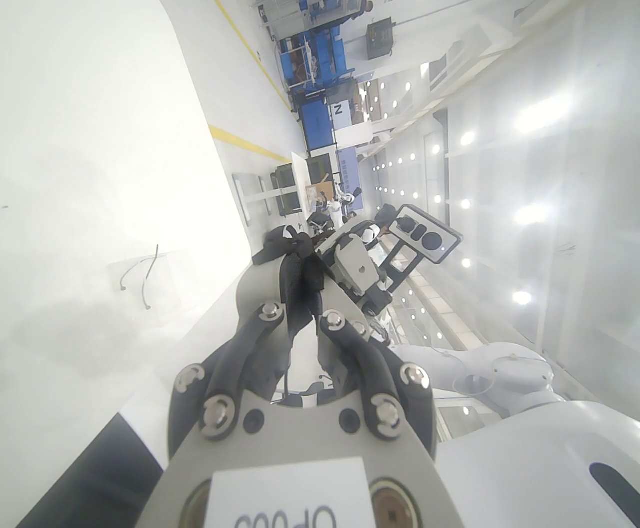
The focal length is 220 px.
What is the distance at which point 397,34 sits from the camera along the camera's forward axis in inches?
176.11

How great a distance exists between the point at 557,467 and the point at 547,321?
5142 millimetres

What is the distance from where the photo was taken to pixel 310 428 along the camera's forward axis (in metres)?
0.060

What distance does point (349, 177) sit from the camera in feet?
20.389

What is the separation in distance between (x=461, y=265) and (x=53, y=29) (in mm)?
6366

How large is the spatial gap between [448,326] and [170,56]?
6.358 metres

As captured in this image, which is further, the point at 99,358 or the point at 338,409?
the point at 99,358

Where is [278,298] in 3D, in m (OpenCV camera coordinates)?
(-0.014, 0.017, 0.104)

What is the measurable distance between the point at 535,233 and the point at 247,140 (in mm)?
4754

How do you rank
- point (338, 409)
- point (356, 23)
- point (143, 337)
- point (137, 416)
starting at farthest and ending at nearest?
point (356, 23) → point (137, 416) → point (143, 337) → point (338, 409)

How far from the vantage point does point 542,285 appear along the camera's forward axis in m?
3.751

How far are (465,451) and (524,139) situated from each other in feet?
17.696

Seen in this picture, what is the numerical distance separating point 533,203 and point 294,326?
533.4cm

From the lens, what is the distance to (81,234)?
249 mm

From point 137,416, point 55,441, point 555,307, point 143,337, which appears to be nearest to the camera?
point 55,441

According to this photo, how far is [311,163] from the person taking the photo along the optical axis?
315.2 centimetres

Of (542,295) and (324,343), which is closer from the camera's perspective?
(324,343)

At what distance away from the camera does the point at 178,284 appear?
37.4 centimetres

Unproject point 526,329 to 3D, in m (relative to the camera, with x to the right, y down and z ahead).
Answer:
(3.998, 1.229, 4.073)

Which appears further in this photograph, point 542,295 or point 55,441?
point 542,295

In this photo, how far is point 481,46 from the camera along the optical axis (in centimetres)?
394.6

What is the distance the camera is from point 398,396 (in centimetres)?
7.1

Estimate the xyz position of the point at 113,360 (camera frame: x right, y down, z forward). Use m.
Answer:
(-0.224, 0.113, 0.257)
